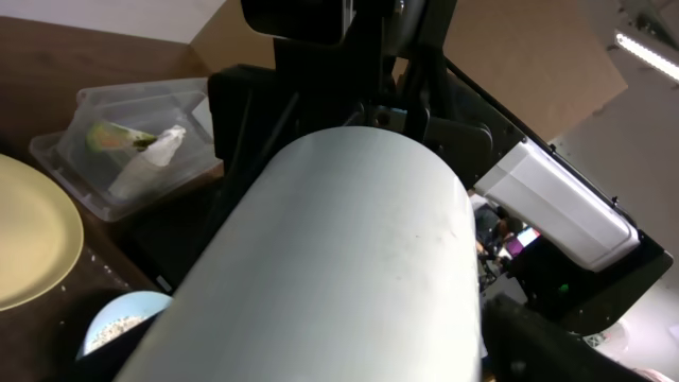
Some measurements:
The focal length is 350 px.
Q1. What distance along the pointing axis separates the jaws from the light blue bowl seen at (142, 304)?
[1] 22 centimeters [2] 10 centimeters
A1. 1

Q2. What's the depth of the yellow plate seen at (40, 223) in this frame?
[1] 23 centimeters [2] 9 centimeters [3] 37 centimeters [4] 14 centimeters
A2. 3

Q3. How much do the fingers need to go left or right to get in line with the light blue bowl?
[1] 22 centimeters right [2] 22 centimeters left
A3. 2

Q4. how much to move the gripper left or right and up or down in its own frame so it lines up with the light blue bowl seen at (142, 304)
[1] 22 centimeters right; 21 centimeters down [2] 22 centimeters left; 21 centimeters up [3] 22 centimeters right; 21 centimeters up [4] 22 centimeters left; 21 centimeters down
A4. 4

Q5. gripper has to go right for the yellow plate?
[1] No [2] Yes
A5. 1

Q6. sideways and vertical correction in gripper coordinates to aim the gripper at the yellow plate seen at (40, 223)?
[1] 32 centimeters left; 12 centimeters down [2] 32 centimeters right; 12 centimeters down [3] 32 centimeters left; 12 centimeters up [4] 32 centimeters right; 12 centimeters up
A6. 1

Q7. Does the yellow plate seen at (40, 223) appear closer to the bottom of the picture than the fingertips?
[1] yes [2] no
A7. 2

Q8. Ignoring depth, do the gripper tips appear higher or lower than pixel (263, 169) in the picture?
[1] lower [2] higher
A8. 1

